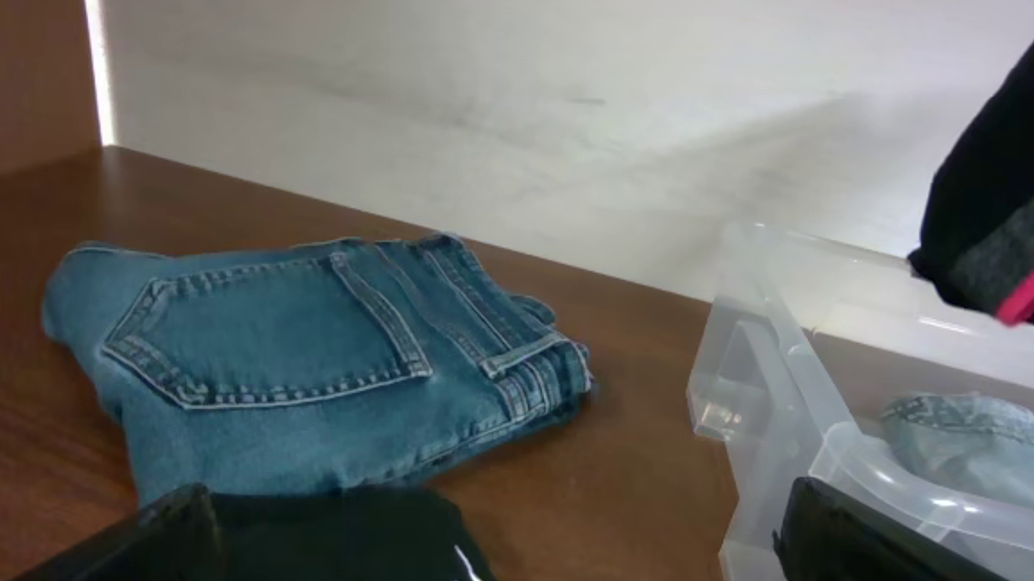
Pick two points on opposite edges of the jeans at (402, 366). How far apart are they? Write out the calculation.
Actual size ≈ 28.0 cm
Opposite edges: (86, 373), (585, 363)
Size in pixels = √((585 − 86)² + (373 − 363)²) = 499 px
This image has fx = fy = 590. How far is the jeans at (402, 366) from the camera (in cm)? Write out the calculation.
Depth = focal length × actual size ÷ size in pixels = 590 × 28.0 ÷ 499 = 33.1 cm
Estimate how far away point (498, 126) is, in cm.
58.5
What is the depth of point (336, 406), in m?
0.297
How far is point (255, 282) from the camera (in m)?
0.358
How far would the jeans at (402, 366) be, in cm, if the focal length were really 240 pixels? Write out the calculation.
Depth = focal length × actual size ÷ size in pixels = 240 × 28.0 ÷ 499 = 13.5 cm
